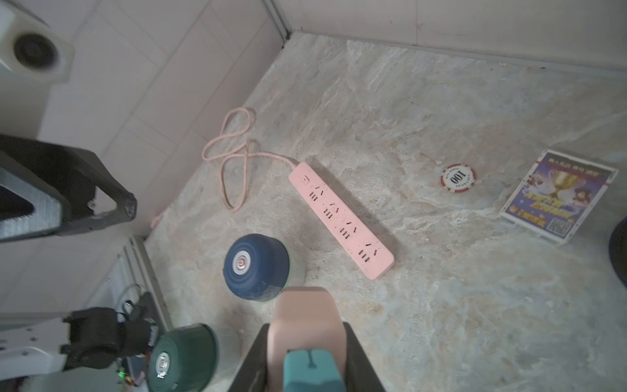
Between the pink plug seen at <305, 312> and the blue grinder seen at <256, 266>, the one lying at greater depth is the blue grinder.
The estimated width of the blue grinder seen at <256, 266> is 9.4 centimetres.
Taking depth into account, the green grinder seen at <183, 360> and the long pink power strip seen at <341, 221> are 28.6 centimetres apart.
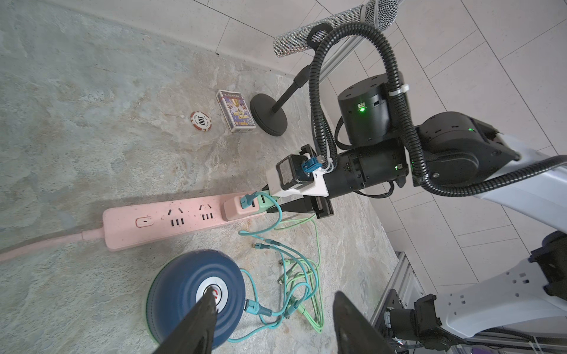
Between the poker chip seen at <201, 122> and the pink power strip seen at <160, 221>, the one lying at greater depth is the poker chip.
Taking depth into account, the card box seen at <236, 111> and the pink power strip seen at <160, 221> are 26.7 centimetres apart.
